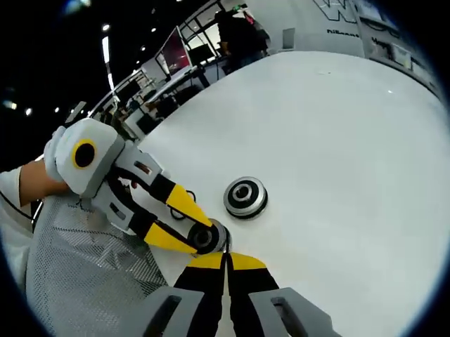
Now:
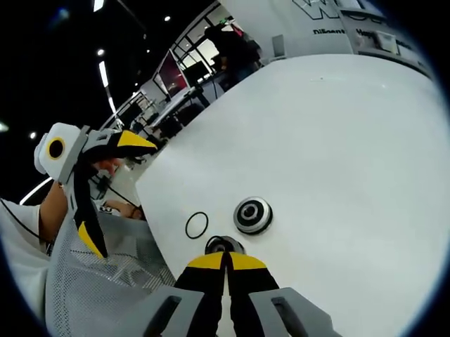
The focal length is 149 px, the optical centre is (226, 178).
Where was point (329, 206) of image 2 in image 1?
[329, 197]
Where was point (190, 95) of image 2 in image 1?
[191, 73]
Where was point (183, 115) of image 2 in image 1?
[182, 95]
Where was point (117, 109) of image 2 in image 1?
[116, 86]
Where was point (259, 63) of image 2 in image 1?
[265, 52]
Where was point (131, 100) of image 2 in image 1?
[130, 77]
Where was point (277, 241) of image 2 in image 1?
[270, 228]
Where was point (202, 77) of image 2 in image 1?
[206, 60]
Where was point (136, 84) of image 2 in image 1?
[137, 62]
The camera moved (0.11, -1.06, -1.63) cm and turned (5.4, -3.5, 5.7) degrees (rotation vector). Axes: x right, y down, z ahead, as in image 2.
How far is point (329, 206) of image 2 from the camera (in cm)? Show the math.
Same point in image 1: (329, 197)
Lens distortion: too large to triangulate
Depth ≈ 12.9 cm
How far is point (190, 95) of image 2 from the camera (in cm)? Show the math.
Same point in image 1: (191, 73)
Lens distortion: too large to triangulate
Depth ≈ 61.1 cm
